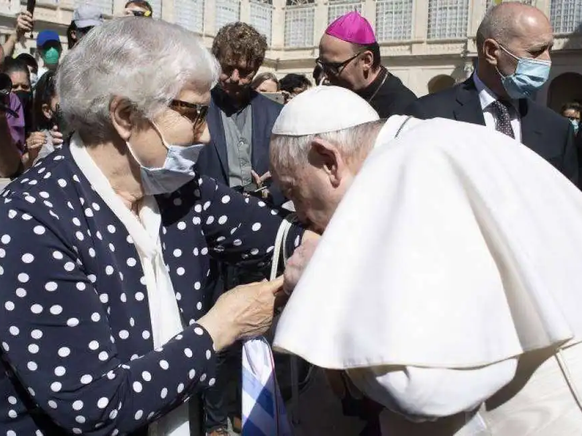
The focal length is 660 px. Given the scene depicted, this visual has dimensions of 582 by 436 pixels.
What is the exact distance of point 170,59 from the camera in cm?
187

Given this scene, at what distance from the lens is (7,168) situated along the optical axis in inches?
162

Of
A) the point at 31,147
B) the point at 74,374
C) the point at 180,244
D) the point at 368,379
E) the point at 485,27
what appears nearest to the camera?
the point at 368,379

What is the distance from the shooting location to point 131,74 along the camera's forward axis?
1840 mm

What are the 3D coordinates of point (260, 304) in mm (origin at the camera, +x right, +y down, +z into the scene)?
(-96, 269, 2035)

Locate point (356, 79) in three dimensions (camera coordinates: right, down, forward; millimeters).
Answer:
(449, -945, 4488)

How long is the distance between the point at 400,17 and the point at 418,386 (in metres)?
26.0

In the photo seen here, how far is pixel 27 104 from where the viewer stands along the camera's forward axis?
5.36 meters

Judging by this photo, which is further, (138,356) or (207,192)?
(207,192)

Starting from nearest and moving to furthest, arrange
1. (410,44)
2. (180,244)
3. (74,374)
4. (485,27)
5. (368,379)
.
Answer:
(368,379) < (74,374) < (180,244) < (485,27) < (410,44)

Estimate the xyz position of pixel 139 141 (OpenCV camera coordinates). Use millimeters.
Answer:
(-446, -225, 1941)

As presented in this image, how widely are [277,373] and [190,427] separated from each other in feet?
5.77

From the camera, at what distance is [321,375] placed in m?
3.34

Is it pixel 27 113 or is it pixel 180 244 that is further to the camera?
pixel 27 113

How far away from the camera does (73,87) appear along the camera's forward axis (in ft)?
6.15

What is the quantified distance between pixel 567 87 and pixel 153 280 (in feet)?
89.4

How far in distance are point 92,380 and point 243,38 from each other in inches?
123

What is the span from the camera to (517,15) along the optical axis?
3736 mm

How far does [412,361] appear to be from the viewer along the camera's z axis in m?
1.26

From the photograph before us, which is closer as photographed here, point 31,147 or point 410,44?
point 31,147

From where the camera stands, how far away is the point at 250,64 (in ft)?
14.1

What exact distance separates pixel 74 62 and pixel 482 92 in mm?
2592

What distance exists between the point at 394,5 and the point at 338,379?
25235mm
